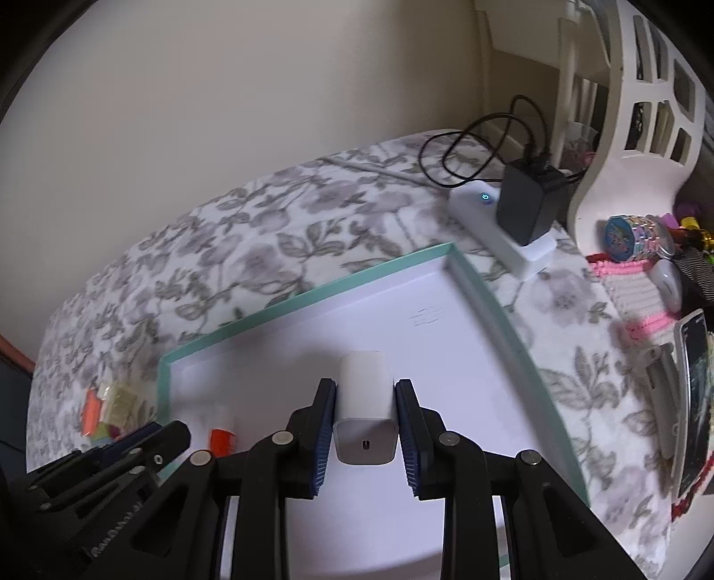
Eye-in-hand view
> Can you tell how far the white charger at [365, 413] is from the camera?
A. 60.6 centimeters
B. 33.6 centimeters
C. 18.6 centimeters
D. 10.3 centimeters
D. 10.3 centimeters
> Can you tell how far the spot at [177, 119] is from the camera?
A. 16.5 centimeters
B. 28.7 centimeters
B. 28.7 centimeters
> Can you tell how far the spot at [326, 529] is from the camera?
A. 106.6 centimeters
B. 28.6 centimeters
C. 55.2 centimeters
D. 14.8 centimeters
D. 14.8 centimeters
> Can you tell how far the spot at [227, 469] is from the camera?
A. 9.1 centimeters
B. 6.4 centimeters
B. 6.4 centimeters
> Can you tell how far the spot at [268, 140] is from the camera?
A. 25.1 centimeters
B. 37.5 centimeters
B. 37.5 centimeters
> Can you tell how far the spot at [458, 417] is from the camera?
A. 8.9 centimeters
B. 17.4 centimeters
B. 17.4 centimeters
